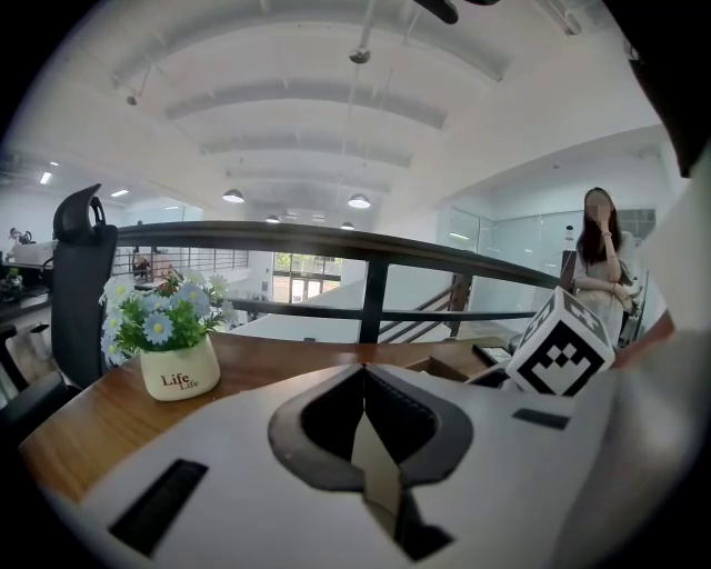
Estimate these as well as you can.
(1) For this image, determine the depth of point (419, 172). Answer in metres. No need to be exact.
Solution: 3.34
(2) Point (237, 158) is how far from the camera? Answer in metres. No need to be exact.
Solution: 3.26
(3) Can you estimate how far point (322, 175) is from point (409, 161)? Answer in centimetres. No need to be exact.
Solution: 247
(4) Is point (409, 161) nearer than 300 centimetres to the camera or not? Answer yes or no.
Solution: No
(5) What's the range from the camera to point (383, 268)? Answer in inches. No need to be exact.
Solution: 19
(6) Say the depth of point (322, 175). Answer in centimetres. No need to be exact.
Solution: 439
